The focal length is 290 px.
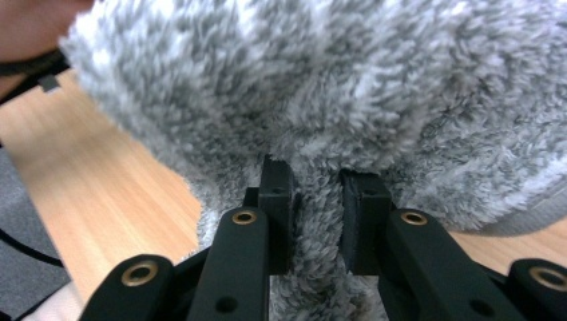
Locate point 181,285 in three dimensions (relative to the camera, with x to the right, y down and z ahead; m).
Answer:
(-0.022, 0.028, 0.063)

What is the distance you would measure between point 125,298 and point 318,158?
0.180 feet

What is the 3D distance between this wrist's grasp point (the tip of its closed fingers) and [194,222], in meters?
0.150

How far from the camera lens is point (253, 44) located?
0.063 metres

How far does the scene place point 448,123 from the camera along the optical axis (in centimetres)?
8.3

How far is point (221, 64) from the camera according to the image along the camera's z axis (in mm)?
64

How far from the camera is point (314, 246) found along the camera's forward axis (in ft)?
0.271

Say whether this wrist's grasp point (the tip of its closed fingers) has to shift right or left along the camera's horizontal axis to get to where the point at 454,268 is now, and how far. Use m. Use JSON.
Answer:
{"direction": "right", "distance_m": 0.023}

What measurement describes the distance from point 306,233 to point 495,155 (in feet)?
0.198

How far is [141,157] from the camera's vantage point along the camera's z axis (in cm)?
28.7

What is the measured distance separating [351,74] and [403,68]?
0.012 meters

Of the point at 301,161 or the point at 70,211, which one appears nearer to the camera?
the point at 301,161

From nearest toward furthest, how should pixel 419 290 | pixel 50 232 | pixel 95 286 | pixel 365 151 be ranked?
pixel 419 290, pixel 365 151, pixel 95 286, pixel 50 232

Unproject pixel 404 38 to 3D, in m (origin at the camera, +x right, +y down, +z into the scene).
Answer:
(0.028, -0.028, 0.066)

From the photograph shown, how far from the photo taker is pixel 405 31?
0.215 feet

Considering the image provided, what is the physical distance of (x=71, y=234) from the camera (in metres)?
0.241

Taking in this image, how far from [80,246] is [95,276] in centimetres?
3.5

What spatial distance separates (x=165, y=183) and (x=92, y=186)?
7.4 centimetres

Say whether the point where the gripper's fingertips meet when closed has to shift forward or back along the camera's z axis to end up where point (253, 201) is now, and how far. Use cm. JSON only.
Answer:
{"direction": "back", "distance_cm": 2.8}

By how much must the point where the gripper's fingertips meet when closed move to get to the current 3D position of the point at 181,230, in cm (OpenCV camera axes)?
(-8.9, 4.9, 11.6)

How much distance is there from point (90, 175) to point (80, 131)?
0.080 meters

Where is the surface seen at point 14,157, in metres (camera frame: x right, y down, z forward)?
(-0.296, -0.003, 0.318)

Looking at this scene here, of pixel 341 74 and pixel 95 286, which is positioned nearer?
pixel 341 74

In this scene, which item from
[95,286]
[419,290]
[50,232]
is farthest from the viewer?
[50,232]

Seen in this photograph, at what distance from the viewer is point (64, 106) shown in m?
0.369

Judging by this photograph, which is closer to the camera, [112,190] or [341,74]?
[341,74]

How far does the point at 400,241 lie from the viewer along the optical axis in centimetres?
6.3
